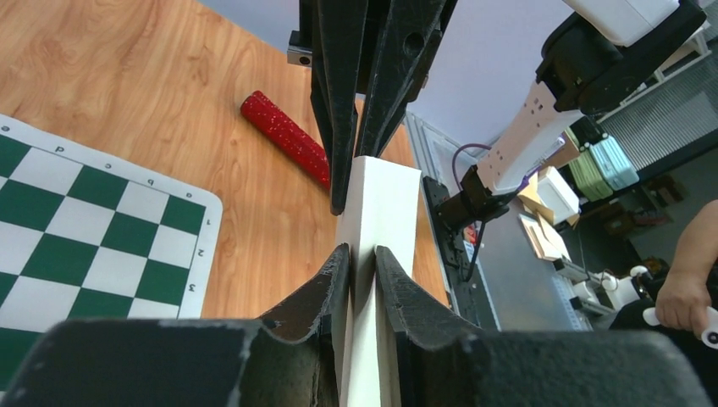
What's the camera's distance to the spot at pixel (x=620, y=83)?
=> 384 mm
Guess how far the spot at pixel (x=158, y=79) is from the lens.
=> 436 mm
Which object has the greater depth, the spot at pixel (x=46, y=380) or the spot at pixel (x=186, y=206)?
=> The spot at pixel (x=186, y=206)
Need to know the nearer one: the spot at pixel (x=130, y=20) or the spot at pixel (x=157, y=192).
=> The spot at pixel (x=157, y=192)
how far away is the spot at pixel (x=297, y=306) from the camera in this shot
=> 83 mm
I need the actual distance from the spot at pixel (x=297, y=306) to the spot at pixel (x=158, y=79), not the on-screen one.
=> 458 mm
